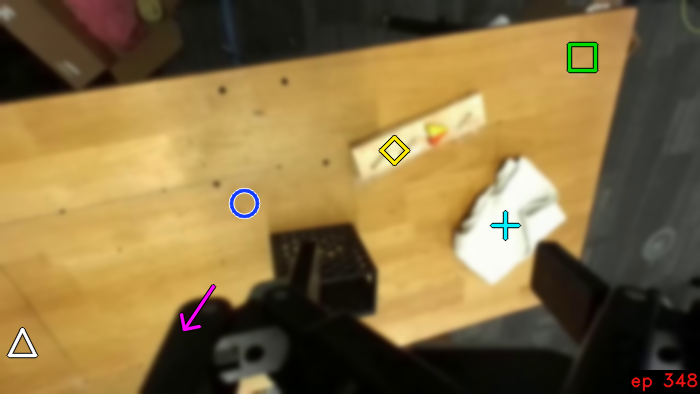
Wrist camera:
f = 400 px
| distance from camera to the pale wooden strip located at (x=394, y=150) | 599 mm. |
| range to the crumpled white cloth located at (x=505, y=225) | 736 mm. |
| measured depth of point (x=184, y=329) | 98 mm. |
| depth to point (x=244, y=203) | 592 mm. |
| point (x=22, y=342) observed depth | 597 mm. |
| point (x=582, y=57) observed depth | 636 mm. |
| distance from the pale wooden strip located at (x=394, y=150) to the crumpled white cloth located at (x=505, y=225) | 285 mm. |
